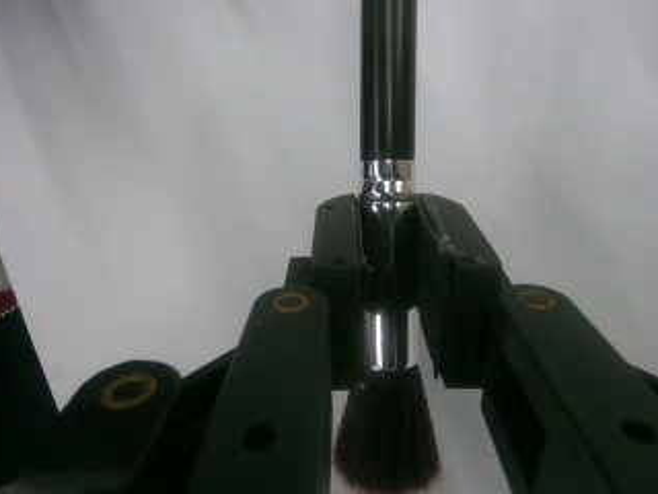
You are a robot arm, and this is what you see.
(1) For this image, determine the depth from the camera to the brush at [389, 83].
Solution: 82 mm.
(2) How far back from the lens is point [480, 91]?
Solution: 149 mm.
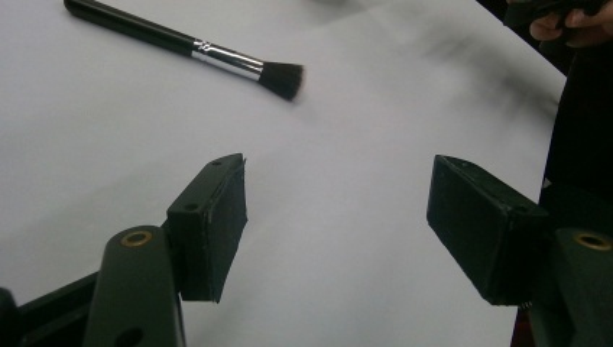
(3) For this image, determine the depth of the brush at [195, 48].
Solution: 203 mm.
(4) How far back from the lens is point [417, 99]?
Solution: 296 mm.
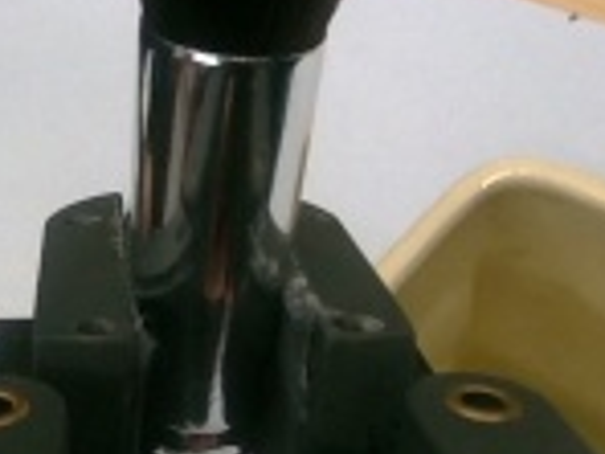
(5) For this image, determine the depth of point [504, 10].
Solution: 385 mm.
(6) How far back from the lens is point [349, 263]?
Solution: 98 mm.
